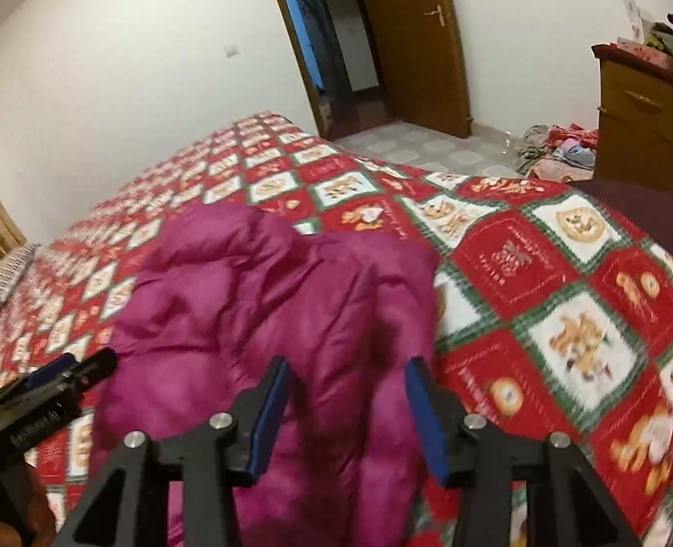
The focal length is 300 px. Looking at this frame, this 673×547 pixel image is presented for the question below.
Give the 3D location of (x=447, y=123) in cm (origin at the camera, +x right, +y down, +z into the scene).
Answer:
(82.8, -115.1, 198.0)

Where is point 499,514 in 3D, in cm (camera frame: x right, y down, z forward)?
(3.3, 4.9, 4.0)

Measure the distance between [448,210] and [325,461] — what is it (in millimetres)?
251

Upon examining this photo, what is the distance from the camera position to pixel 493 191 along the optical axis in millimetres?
284

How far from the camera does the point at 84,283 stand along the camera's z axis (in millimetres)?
499

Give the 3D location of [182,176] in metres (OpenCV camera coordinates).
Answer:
(-0.409, -0.260, 0.698)

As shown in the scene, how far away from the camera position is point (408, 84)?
2114 mm

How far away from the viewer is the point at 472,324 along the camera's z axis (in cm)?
18.0

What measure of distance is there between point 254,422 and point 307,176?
0.402m

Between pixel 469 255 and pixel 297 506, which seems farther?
pixel 469 255

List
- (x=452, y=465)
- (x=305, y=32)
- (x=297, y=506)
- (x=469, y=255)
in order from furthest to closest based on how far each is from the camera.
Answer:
1. (x=305, y=32)
2. (x=469, y=255)
3. (x=297, y=506)
4. (x=452, y=465)

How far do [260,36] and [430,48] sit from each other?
1.217 m

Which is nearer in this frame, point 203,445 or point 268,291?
point 203,445

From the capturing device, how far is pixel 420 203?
311 millimetres

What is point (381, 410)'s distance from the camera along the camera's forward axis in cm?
13.1

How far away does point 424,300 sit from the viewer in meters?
0.168

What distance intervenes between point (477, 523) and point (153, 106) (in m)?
2.481

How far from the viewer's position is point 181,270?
18.9cm

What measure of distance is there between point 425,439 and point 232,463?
0.057m

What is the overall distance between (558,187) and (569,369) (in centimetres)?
20.8

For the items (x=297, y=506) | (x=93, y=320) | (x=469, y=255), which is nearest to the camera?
(x=297, y=506)

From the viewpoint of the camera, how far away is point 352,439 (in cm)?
12.0
